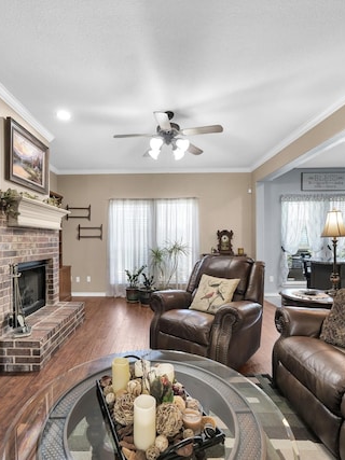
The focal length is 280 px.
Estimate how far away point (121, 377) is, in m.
1.314
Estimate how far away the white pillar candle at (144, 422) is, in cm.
101.6
